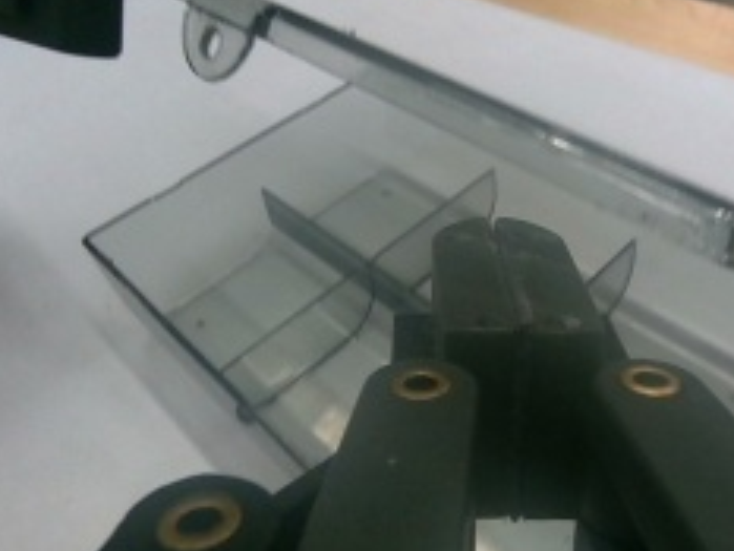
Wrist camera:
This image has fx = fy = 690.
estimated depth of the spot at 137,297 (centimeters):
23.4
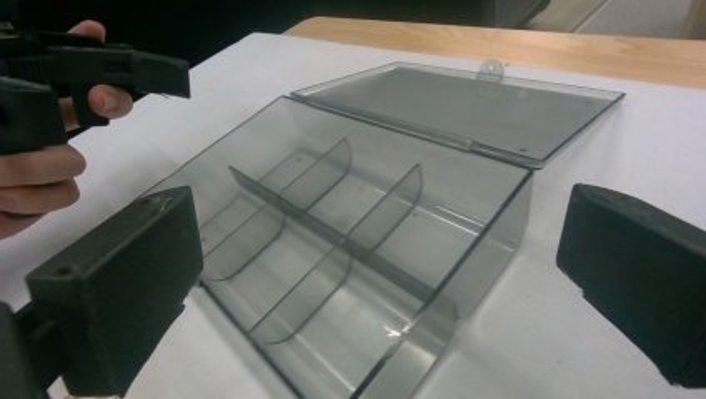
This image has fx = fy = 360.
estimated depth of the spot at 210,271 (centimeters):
21.7
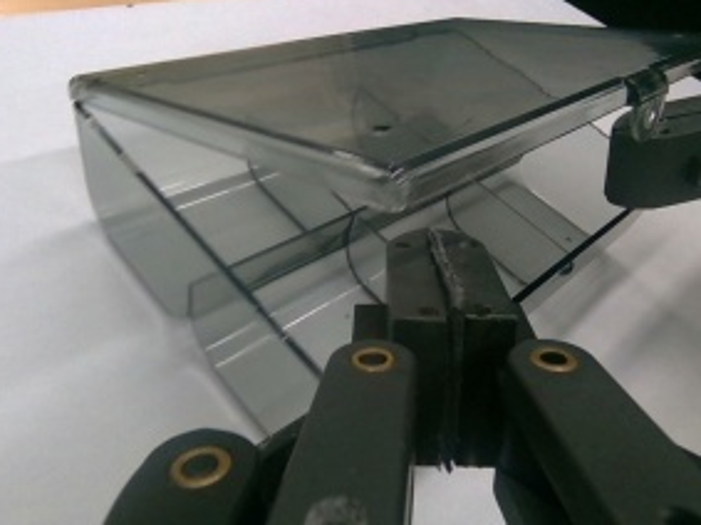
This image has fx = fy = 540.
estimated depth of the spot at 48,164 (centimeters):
20.5
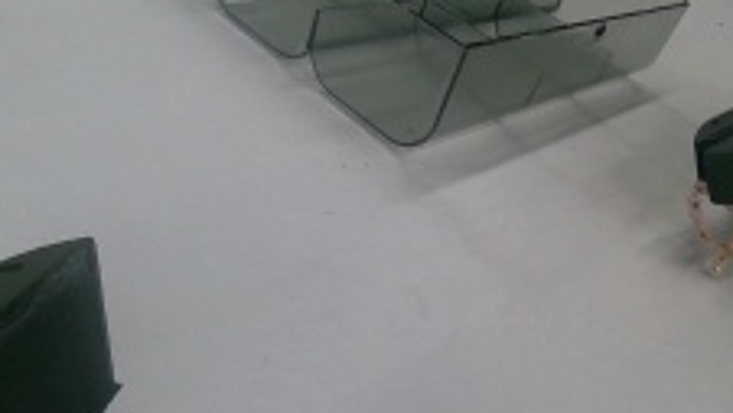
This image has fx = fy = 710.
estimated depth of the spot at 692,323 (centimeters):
21.8
